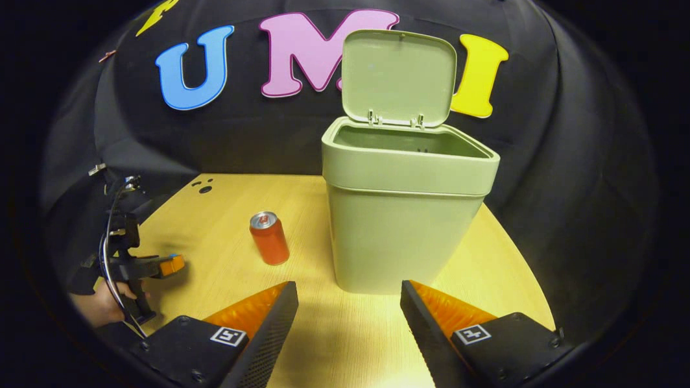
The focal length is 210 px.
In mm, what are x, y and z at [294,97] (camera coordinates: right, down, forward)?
(-132, -288, 483)

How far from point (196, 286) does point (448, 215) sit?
48.5 centimetres

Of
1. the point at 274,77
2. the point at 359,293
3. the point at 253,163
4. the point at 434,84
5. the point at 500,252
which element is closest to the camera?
the point at 434,84

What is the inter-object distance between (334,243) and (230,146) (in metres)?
0.559

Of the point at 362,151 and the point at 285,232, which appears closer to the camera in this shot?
the point at 362,151

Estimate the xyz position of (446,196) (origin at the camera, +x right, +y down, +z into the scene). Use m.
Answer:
(0.106, 0.002, 0.200)

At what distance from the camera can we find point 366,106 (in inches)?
12.80

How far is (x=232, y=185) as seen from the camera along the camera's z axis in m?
0.669

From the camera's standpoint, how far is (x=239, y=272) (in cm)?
36.9

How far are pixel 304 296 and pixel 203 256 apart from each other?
0.272 m

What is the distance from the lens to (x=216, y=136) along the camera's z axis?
0.576 metres

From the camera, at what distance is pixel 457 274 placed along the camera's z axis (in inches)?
13.92

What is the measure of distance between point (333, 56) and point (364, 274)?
0.526 meters

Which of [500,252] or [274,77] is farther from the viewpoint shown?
[274,77]

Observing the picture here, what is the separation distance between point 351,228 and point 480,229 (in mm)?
421

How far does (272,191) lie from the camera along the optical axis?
641 millimetres

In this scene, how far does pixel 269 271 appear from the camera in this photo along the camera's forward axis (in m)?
0.379

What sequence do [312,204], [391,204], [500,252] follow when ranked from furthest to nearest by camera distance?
[312,204] → [500,252] → [391,204]

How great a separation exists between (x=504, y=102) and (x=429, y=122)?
360mm

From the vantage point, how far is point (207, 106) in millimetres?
482

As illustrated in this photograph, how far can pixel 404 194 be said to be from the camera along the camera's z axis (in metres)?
0.204

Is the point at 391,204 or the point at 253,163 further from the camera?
the point at 253,163

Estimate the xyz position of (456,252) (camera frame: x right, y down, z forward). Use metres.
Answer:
(0.251, 0.148, 0.408)
